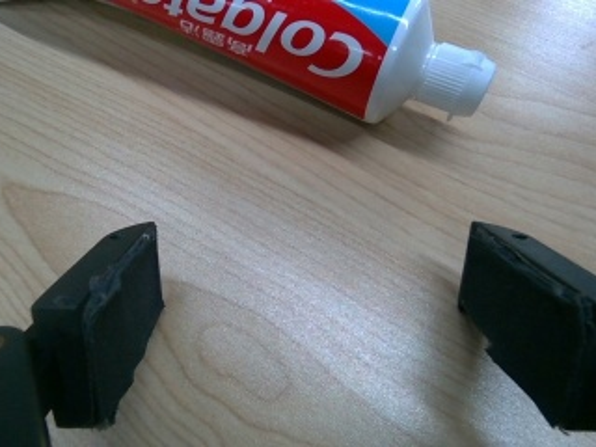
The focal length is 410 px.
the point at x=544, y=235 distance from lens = 0.118 m
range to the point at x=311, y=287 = 0.107 m
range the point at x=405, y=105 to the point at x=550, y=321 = 0.092 m
